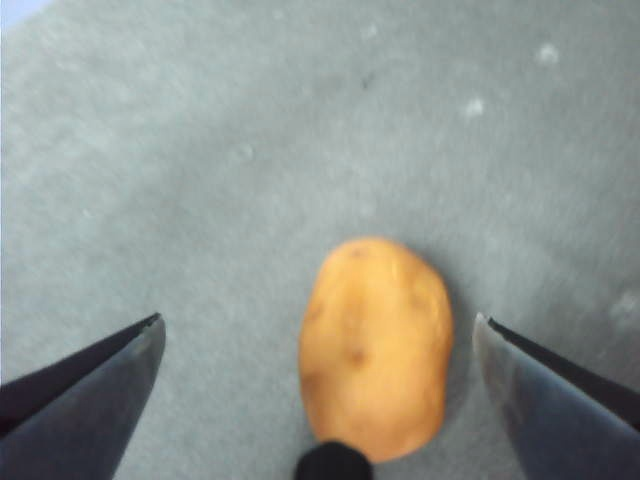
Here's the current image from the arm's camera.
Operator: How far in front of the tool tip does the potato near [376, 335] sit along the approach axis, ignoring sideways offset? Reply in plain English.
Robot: The fingertips would draw level with the potato near [376, 335] after a forward move of 1 in.
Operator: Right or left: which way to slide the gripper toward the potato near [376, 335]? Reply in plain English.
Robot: Measured against the claw, the potato near [376, 335] lies right.
